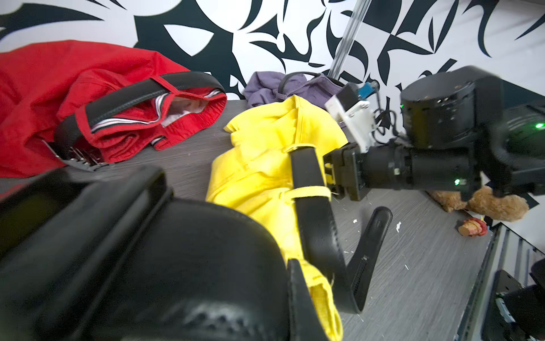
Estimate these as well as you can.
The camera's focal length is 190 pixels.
What's the depth of pixel (68,46) in this frame in meters?
Looks like 0.326 metres.

Tell me which of pixel (145,112) and pixel (469,290) is more distant from the lens.
Farther: pixel (469,290)

Estimate the real-world distance between pixel (392,300) and pixel (432,51). Use meters.
Roughly 0.678 metres in a straight line.

Which is closer to the camera if you compare pixel (290,128) and pixel (432,51)?
Pixel (290,128) is nearer the lens.

Let me know the depth of pixel (81,51). Use meters.
About 0.325 metres.

